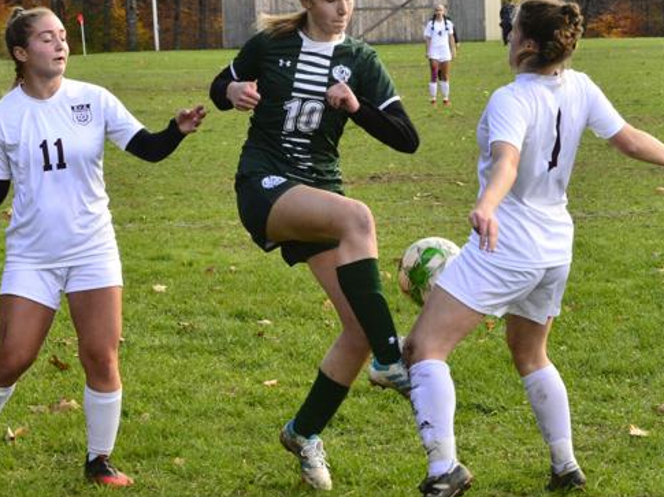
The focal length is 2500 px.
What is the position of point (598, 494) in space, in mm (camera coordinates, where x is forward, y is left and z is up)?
(9470, -1011, -933)

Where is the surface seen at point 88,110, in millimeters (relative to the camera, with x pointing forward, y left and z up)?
(10041, 982, 557)

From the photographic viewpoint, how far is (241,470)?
10499mm

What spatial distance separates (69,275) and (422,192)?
16.9 m

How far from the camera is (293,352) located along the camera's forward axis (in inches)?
563

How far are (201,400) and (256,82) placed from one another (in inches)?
121

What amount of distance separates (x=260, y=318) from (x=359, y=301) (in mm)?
6662

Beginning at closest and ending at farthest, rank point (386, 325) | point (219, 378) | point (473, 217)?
point (473, 217), point (386, 325), point (219, 378)

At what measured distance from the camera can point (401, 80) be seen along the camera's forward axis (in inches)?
2173

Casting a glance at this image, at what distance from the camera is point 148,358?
558 inches

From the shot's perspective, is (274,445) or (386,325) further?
(274,445)

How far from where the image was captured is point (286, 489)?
999 cm

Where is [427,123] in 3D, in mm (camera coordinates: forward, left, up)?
(39487, -1515, 1970)

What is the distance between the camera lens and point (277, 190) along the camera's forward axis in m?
9.54

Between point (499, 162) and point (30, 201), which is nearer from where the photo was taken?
point (499, 162)

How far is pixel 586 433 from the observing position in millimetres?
11159

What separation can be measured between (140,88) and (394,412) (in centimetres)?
4225

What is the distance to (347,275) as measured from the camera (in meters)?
9.28

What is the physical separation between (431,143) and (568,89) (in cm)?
2607

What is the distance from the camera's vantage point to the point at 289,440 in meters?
10.1

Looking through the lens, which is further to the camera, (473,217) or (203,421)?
(203,421)

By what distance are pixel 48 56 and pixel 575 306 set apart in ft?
21.4

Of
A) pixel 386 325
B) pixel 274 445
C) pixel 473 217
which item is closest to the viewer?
pixel 473 217
